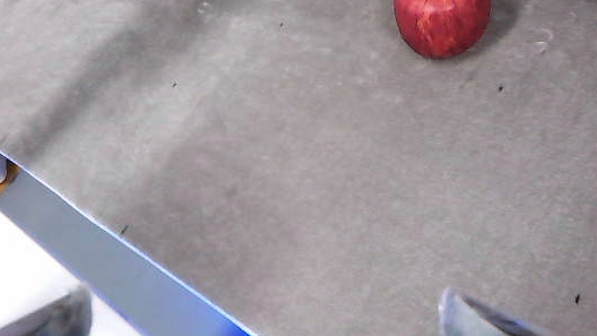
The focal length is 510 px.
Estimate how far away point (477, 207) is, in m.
0.355
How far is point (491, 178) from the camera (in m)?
0.360
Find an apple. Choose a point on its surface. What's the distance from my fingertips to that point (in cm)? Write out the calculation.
Where the fingertips would meet: at (269, 302), depth ≈ 13.4 cm
Apple: at (441, 2), depth ≈ 36.4 cm
Ahead = object depth − fingertip depth = 36.4 − 13.4 = 23.0 cm
Right of the fingertips ≈ 12.2 cm
Down from the fingertips ≈ -16.9 cm
Distance = √(ahead² + right² + down²) = √(23.0² + 12.2² + (-16.9)²) = 31.0 cm
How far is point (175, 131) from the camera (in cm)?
48.5
